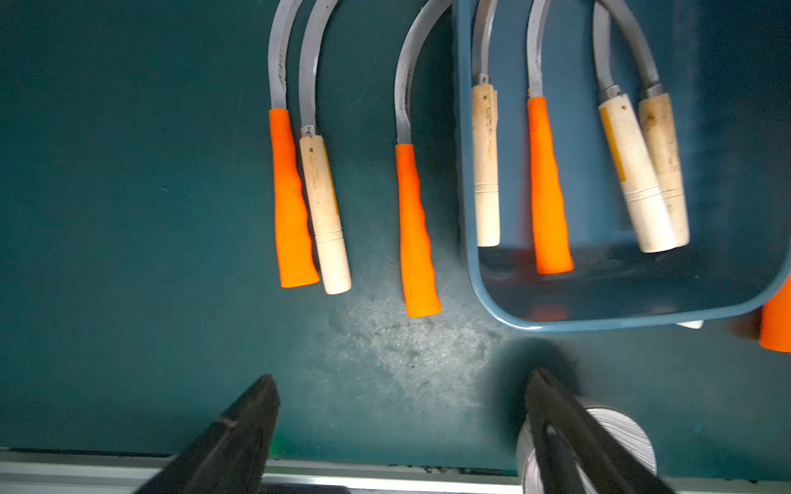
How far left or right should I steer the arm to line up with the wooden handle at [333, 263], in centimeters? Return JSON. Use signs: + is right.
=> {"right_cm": -5.0}
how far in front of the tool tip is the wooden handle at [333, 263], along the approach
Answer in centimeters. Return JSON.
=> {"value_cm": 14.3}
